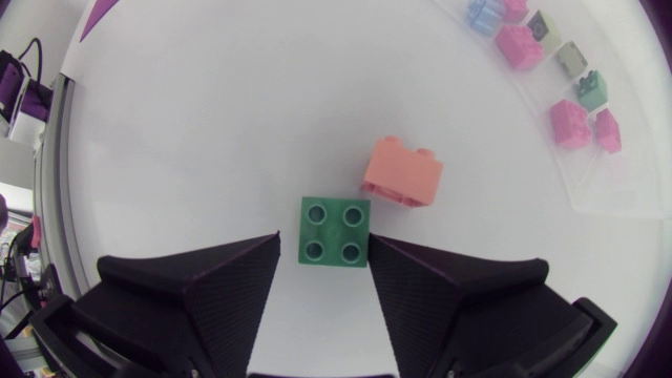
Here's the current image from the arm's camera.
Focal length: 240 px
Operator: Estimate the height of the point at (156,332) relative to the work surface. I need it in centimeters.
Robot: roughly 9.0 centimetres
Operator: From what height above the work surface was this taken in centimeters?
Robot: roughly 12.6 centimetres
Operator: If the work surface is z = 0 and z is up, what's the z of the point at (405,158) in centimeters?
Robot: roughly 3.0 centimetres
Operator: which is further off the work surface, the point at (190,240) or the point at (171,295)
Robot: the point at (171,295)
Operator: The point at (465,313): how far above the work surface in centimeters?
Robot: roughly 7.8 centimetres
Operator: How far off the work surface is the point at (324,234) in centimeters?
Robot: roughly 2.0 centimetres
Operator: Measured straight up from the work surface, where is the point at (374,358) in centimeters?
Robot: roughly 0.0 centimetres
